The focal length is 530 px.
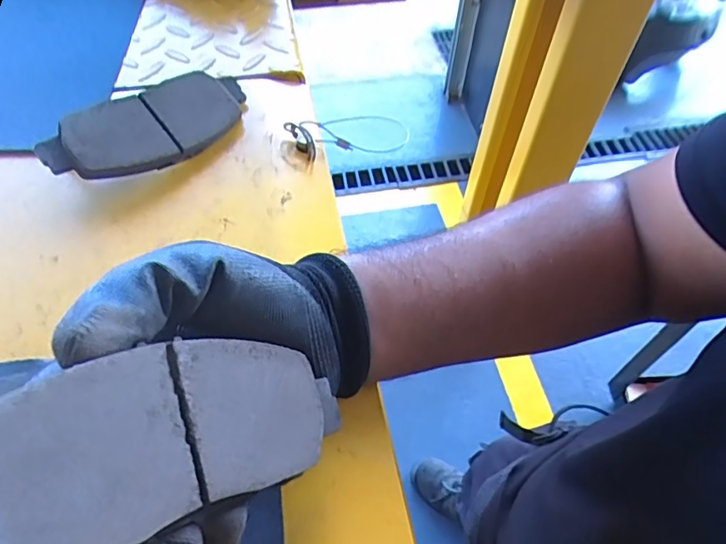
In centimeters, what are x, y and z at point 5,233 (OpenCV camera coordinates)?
(-22.6, -2.5, 33.4)

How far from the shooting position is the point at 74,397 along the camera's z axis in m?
0.15

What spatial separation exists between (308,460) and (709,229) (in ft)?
0.73

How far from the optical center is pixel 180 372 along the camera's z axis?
0.577 ft

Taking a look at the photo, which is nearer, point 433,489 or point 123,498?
point 123,498

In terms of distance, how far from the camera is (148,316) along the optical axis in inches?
6.86

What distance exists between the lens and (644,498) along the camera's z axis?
0.28 m

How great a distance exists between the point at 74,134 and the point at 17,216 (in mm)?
66

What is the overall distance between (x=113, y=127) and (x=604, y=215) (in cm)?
31.5

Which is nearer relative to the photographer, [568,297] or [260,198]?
[568,297]

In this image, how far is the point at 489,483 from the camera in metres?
0.60

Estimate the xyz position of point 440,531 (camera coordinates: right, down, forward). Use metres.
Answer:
(0.183, 0.615, 1.251)

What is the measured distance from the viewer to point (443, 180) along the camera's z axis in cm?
218.9

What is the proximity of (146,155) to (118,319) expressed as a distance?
0.698ft

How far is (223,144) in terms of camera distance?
0.38 m

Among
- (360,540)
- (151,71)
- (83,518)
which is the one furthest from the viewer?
(151,71)

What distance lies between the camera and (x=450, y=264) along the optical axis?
28.0 cm

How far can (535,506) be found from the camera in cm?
40.1

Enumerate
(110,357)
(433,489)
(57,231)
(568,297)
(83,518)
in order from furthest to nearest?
(433,489) → (57,231) → (568,297) → (110,357) → (83,518)

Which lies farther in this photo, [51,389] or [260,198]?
[260,198]

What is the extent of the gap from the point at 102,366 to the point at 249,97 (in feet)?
1.01

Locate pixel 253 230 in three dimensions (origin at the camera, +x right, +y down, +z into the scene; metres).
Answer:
(-0.069, -0.026, 0.333)

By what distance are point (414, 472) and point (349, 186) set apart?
1.16 metres
